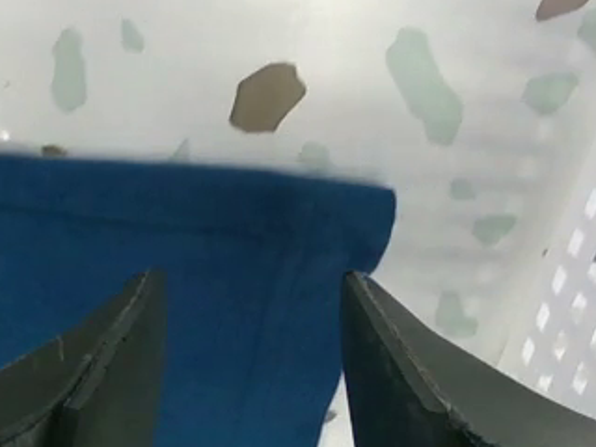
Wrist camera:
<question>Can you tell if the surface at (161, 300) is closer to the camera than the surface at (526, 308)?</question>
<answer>yes</answer>
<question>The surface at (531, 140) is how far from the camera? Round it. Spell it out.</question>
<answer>seven inches</answer>
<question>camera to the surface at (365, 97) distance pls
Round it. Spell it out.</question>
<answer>seven inches</answer>
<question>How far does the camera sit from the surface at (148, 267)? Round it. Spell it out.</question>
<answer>seven inches</answer>
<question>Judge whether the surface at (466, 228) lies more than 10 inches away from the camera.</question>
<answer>no</answer>
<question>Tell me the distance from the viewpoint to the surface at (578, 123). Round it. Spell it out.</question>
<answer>eight inches</answer>
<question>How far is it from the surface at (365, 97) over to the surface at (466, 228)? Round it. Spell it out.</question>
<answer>two inches</answer>
